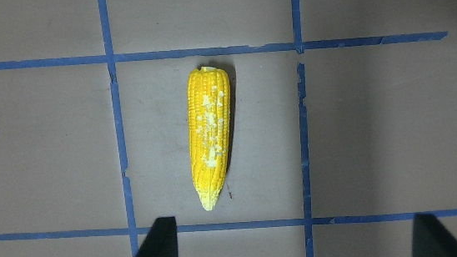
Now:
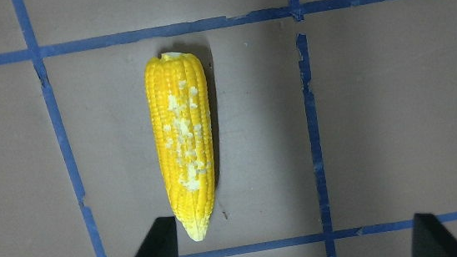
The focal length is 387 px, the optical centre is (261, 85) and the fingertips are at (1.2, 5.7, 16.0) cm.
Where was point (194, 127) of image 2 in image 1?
[218, 120]
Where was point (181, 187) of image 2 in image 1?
[203, 163]
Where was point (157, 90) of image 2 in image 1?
[196, 91]
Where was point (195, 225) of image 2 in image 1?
[208, 196]
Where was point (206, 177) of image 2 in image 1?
[221, 159]
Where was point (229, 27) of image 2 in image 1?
[250, 53]
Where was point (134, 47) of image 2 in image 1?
[181, 61]
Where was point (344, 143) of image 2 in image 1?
[326, 148]
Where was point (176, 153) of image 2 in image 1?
[203, 137]
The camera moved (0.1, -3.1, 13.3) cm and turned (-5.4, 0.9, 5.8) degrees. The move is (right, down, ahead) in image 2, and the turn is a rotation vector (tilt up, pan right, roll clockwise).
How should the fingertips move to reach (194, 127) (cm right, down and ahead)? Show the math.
Same point in image 1: (218, 120)
Lens distortion: small
With the camera's turn undone = (218, 120) rotated by (5.4, -0.9, -5.8) degrees = (214, 88)
Shift in y = 88 − 127 = -39 px
Pixels from centre = 88 − 85 = 3 px
Depth = (focal length × move down − pixels from centre × move ahead) / shift = (387 × (-3.1) − 3 × 13.3) / (-39) = (-1199.7 − 39.9) / (-39) = -1239.6 / (-39) = 31.8 cm
Right of the camera = (x − centre x) × depth / focal length = (194 − 261) × 31.8 / 387 = -5.5 cm
Down from the camera = (y − centre y) × depth / focal length = (127 − 85) × 31.8 / 387 = 3.5 cm
Offset = (right, down, depth) − fingertips = (-5.5, 3.5, 31.8) − (1.2, 5.7, 16.0) = (-6.7, -2.2, 15.8) cm
Is that point where the fingertips would close? no
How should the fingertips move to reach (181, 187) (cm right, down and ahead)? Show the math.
Same point in image 1: (203, 163)
Lens distortion: small
With the camera's turn undone = (203, 163) rotated by (5.4, -0.9, -5.8) degrees = (204, 132)
Shift in y = 132 − 187 = -55 px
Pixels from centre = 132 − 85 = 47 px
Depth = (focal length × move down − pixels from centre × move ahead) / shift = (387 × (-3.1) − 47 × 13.3) / (-55) = (-1199.7 − 625.1) / (-55) = -1824.8 / (-55) = 33.2 cm
Right of the camera = (x − centre x) × depth / focal length = (181 − 261) × 33.2 / 387 = -6.9 cm
Down from the camera = (y − centre y) × depth / focal length = (187 − 85) × 33.2 / 387 = 8.8 cm
Offset = (right, down, depth) − fingertips = (-6.9, 8.8, 33.2) − (1.2, 5.7, 16.0) = (-8.1, 3.1, 17.2) cm
Is that point where the fingertips would close? no
